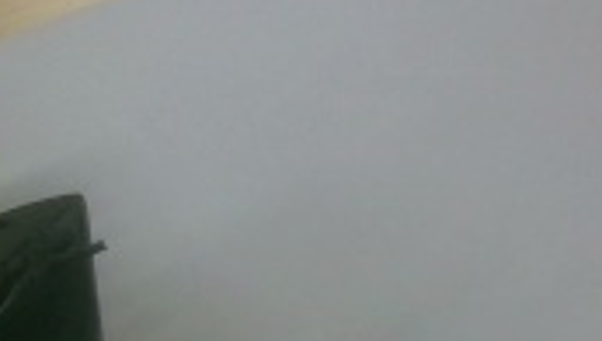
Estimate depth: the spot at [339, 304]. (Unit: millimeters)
about 263mm

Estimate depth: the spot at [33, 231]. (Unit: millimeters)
about 86mm

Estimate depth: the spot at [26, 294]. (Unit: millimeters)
about 80mm

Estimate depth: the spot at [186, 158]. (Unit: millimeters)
about 319mm

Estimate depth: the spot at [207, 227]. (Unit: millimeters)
about 292mm

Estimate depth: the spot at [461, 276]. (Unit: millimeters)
about 265mm

